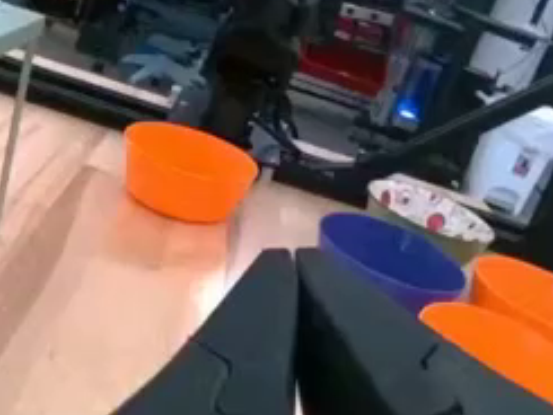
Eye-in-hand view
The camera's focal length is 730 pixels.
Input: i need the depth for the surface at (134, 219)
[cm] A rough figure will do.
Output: Estimated at 58 cm.
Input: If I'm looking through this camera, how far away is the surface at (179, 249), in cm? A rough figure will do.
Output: It's roughly 56 cm from the lens.
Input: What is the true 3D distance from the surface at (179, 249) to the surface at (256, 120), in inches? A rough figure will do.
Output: About 10 in.
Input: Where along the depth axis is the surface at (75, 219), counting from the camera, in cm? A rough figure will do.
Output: Approximately 54 cm.
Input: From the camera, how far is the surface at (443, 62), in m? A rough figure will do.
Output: It's roughly 3.83 m from the lens.
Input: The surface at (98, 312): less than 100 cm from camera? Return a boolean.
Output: True
